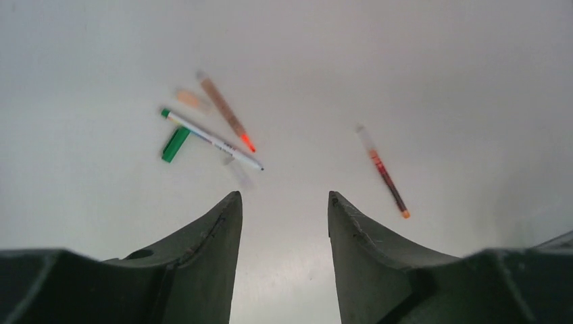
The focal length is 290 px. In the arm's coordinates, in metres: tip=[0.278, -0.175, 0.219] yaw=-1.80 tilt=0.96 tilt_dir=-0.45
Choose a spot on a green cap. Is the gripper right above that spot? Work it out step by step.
Green cap: pixel (182, 133)
Where the gripper would land: (234, 185)
Gap right in the picture: about -0.060 m
Gap up in the picture: about 0.060 m
Picture right, in the arm's axes = (cos(yaw), sin(yaw)) = (cos(-1.80), sin(-1.80)) = (-0.227, -0.974)
Picture up, in the arm's axes = (-sin(yaw), cos(yaw)) = (0.974, -0.227)
Move = gap right * picture right + gap up * picture up = -0.060 * (-0.227, -0.974) + 0.060 * (0.974, -0.227) = (0.072, 0.045) m
New position = tip + move = (0.278, -0.175) + (0.072, 0.045) = (0.350, -0.130) m
Length of the move = sqrt(0.072^2 + 0.045^2) = 0.085 m
Lined up (within 0.02 m)? 0.085 >= 0.02, so no
